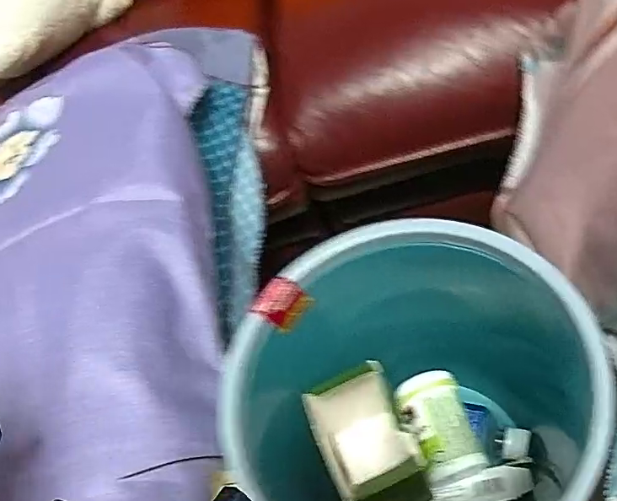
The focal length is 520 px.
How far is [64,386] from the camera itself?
0.897ft

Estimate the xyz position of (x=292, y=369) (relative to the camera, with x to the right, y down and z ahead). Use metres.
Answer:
(-0.012, 0.083, 0.364)

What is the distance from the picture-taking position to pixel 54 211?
14.34 inches

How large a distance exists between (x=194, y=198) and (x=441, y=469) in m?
0.289

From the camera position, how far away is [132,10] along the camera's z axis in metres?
0.661

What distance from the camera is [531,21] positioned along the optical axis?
0.451 m

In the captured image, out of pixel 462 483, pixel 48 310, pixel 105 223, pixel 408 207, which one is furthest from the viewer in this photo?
pixel 408 207

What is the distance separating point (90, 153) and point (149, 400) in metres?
0.219

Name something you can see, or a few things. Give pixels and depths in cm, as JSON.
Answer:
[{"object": "white bottle", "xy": [441, 423], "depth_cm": 39.5}, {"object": "teal bin", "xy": [421, 284], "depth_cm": 36.8}, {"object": "green-and-white carton", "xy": [365, 440], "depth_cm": 35.2}, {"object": "red tag", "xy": [277, 304], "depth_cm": 33.9}, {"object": "dark red leather sofa", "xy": [411, 55], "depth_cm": 47.8}]

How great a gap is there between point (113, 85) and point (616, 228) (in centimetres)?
41.1

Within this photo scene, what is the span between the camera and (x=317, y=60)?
19.92 inches

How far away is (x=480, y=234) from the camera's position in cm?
32.3

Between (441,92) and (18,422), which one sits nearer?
(18,422)

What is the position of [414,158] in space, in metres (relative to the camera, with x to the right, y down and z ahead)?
(0.099, -0.092, 0.495)

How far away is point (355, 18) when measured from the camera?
0.527 meters

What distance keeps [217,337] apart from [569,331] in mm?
224

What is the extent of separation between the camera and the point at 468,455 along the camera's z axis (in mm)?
384

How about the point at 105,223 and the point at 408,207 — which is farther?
the point at 408,207
